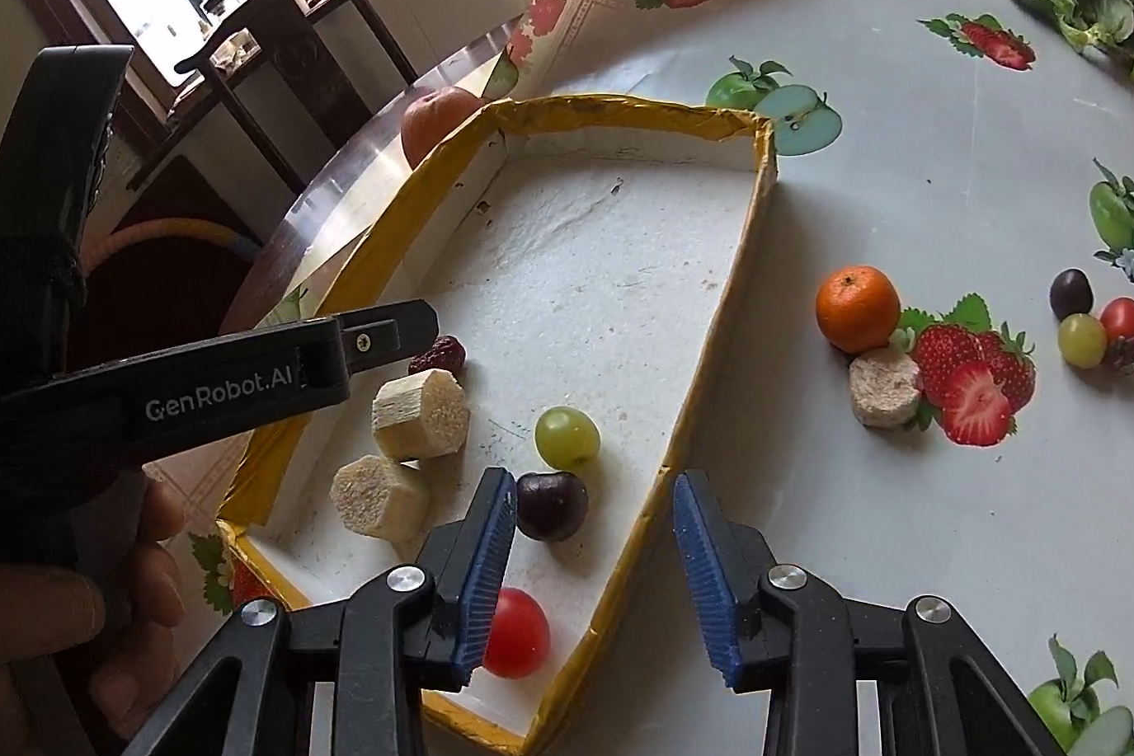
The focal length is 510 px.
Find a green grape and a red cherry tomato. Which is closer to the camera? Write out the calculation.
Green grape: at (566, 433), depth: about 18.7 cm
Red cherry tomato: at (519, 630), depth: about 14.7 cm
Comparison: 14.7 < 18.7
Closer: red cherry tomato
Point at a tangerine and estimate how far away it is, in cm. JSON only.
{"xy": [858, 307], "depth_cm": 17.1}
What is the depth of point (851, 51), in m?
0.261
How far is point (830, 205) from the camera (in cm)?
23.2
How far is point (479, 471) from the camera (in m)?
0.211
